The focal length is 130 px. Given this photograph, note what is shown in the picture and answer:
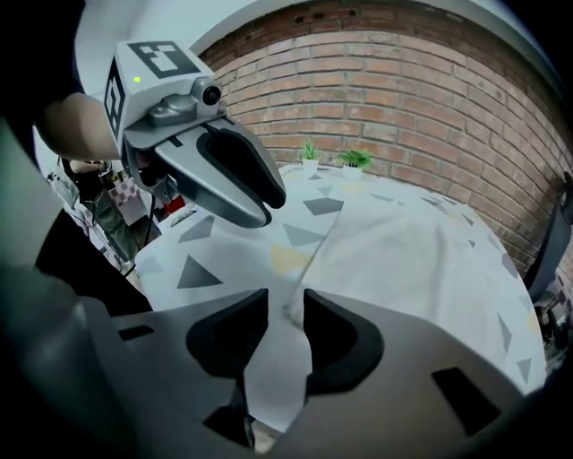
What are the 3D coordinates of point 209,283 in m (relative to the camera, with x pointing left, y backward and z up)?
(0.086, -0.131, -0.062)

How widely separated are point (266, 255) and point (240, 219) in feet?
0.234

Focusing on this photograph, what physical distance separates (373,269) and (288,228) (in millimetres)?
132

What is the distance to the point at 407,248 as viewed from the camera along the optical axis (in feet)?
0.523

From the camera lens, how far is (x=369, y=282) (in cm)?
12.8

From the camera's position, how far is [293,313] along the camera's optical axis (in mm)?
110

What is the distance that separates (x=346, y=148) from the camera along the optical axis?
427 mm

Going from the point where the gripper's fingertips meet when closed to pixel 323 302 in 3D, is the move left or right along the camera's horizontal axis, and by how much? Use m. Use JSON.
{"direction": "right", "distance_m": 0.025}

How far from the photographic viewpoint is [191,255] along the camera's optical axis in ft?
0.529

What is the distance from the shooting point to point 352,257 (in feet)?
0.517

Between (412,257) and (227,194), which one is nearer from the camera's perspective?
(227,194)

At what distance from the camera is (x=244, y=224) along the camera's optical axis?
0.374 feet

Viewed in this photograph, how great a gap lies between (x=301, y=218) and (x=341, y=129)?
0.402 meters

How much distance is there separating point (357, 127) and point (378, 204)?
308 millimetres

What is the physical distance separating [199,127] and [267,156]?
0.255 ft

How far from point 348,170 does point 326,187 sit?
0.108 m

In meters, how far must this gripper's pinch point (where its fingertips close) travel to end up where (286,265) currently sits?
0.049

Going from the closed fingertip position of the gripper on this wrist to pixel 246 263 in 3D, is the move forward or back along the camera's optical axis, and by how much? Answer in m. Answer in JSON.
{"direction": "forward", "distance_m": 0.050}

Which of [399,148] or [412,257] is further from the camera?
[399,148]

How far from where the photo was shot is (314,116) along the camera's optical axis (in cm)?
40.7

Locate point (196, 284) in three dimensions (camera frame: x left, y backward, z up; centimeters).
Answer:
(10.2, -12.8, -6.4)

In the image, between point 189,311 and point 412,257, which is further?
point 412,257

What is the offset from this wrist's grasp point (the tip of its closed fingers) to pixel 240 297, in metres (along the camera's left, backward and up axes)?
(0.040, -0.014, -0.016)

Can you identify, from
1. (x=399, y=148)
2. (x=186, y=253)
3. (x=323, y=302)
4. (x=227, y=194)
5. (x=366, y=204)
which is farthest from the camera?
(x=399, y=148)

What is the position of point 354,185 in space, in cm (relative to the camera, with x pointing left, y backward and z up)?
(-19.0, -35.6, 12.0)

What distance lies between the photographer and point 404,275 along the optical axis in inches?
5.04

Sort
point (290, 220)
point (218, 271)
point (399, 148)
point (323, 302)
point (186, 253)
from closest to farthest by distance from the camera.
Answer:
point (323, 302), point (218, 271), point (186, 253), point (290, 220), point (399, 148)
